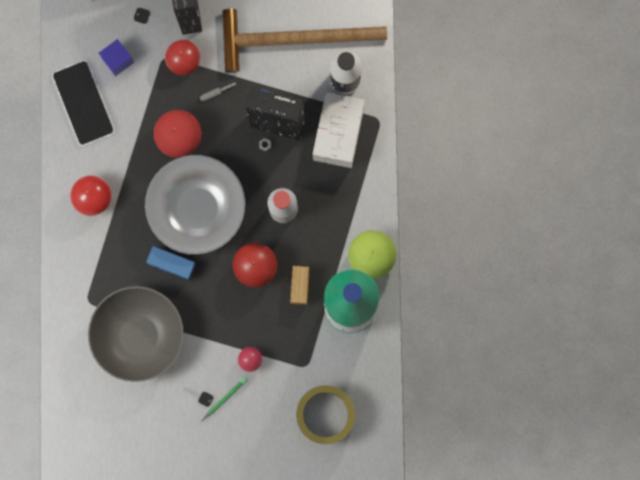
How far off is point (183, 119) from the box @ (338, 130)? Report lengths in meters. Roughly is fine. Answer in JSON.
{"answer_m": 0.3}
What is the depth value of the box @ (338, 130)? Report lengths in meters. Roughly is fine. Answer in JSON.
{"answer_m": 2.9}
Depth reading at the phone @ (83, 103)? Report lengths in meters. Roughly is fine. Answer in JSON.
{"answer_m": 3.0}
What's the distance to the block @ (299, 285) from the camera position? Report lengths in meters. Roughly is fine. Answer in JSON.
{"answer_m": 2.9}
